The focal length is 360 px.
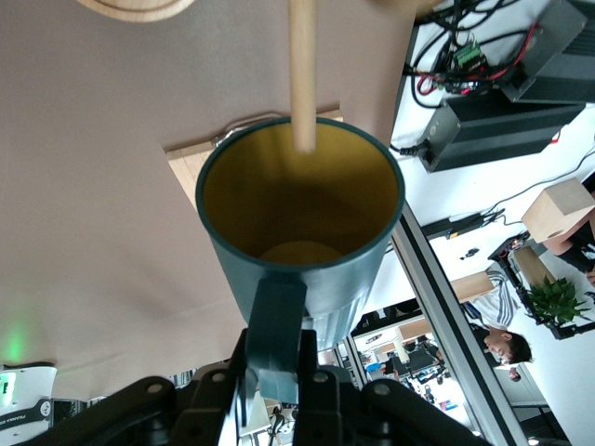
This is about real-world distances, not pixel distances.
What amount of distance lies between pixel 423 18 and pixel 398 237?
29.2 centimetres

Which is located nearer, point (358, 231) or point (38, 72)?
point (358, 231)

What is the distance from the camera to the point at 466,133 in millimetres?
546

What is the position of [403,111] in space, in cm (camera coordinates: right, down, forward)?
(16.0, -17.8, 55.5)

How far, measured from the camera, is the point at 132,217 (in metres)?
0.564

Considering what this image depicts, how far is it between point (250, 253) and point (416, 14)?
14.44 inches

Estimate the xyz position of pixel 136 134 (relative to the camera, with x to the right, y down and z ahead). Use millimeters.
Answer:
(-197, -111, 431)

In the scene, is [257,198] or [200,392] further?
[257,198]

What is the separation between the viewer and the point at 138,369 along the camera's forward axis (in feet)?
4.415

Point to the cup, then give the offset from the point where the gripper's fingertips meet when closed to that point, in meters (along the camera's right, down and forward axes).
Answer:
[307, 269], offset (0.013, -0.048, -0.041)

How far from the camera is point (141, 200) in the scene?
536mm

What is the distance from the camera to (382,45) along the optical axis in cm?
42.7

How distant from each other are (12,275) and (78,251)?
0.121 meters

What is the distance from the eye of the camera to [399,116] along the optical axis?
22.01 inches

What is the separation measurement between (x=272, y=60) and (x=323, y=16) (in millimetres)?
70

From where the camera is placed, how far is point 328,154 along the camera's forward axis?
0.572 ft

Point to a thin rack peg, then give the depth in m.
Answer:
(303, 74), 0.139 m

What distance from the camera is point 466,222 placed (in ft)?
3.343
